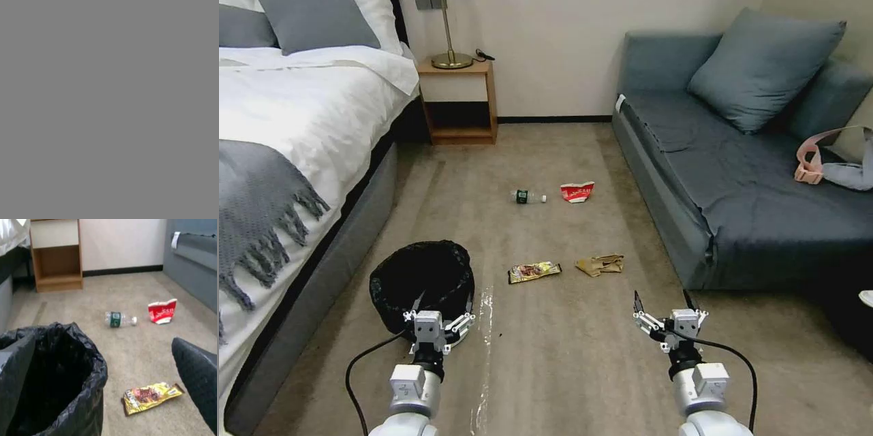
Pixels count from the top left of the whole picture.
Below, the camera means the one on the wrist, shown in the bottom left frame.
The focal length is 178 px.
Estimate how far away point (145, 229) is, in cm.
168.0
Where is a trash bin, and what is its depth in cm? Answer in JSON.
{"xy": [60, 400], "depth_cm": 43.6}
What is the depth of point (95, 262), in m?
1.788
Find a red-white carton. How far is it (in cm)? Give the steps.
Position in the image: (162, 311)
Endpoints: (148, 315), (175, 310)
Apparent span = sqrt((175 - 148)**2 + (315 - 310)**2) = 27 px
Actual span ~ 15.4 cm
Depth = focal length * actual span / apparent span = 178 * 15.4 / 27 = 101.5 cm
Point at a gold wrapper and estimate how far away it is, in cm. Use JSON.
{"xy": [151, 394], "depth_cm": 61.1}
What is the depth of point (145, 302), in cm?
123.6
